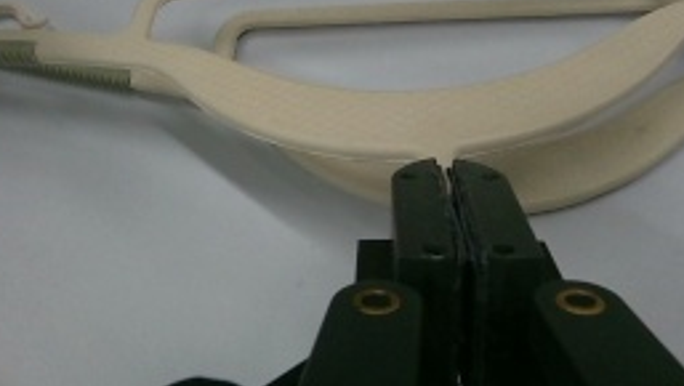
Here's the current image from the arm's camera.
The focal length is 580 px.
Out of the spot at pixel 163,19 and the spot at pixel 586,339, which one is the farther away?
The spot at pixel 163,19 is the farther one.
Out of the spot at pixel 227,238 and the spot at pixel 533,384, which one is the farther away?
The spot at pixel 227,238 is the farther one.
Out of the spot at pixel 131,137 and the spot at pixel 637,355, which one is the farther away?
The spot at pixel 131,137 is the farther one.
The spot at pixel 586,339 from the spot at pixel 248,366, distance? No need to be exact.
Roughly 9 cm.
